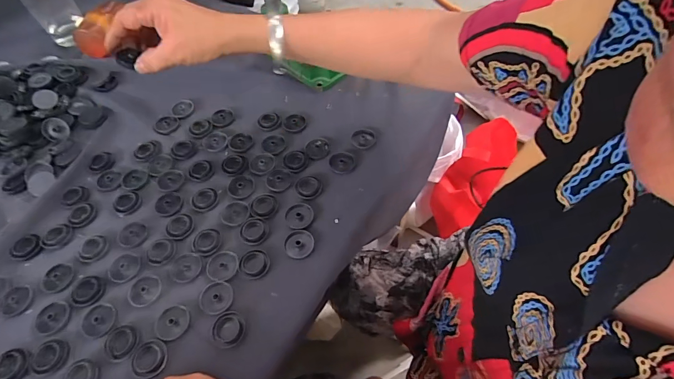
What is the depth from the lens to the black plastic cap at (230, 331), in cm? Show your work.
Edges: (228, 312), (228, 347)
Actual size parallel to the image plane ≈ 3.5 cm
Apparent size = 347 - 312 = 35 px
Focal length ≈ 360 px
Depth = focal length · actual size / apparent size = 360 · 3.5 / 35 = 36.0 cm
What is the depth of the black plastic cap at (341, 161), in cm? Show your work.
Edges: (328, 163), (356, 163)
Actual size parallel to the image plane ≈ 3.6 cm
Apparent size = 356 - 328 = 28 px
Depth = focal length · actual size / apparent size = 360 · 3.6 / 28 = 46.3 cm
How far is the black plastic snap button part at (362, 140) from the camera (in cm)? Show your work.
Edges: (351, 139), (376, 139)
Actual size parallel to the image plane ≈ 3.4 cm
Apparent size = 376 - 351 = 25 px
Depth = focal length · actual size / apparent size = 360 · 3.4 / 25 = 49.0 cm
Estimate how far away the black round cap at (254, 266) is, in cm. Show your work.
Edges: (239, 264), (270, 264)
Actual size parallel to the image plane ≈ 3.3 cm
Apparent size = 270 - 239 = 31 px
Depth = focal length · actual size / apparent size = 360 · 3.3 / 31 = 38.3 cm
